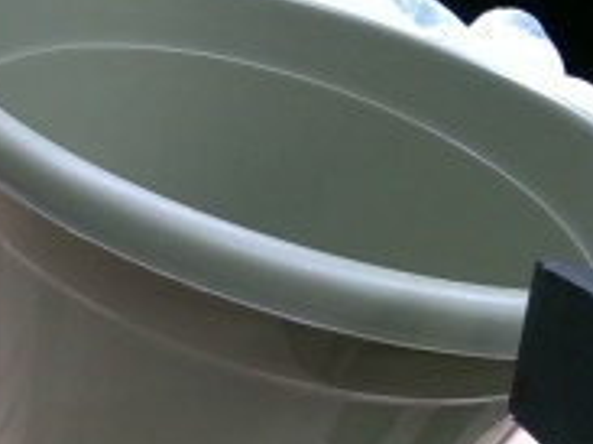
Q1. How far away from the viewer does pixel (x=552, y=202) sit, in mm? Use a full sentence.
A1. Pixel (x=552, y=202) lies at roughly 242 mm from the camera.

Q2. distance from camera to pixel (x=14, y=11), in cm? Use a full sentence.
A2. The camera sees pixel (x=14, y=11) at a depth of 21.2 cm.

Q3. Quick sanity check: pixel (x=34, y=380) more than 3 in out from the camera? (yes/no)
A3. yes

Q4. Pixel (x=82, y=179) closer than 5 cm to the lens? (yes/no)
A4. no

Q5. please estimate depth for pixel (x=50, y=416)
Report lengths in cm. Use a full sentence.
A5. From where the picture was taken, pixel (x=50, y=416) is about 15.6 cm away.

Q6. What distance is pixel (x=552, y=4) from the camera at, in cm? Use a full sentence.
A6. In camera coordinates, pixel (x=552, y=4) has a depth of 131.8 cm.

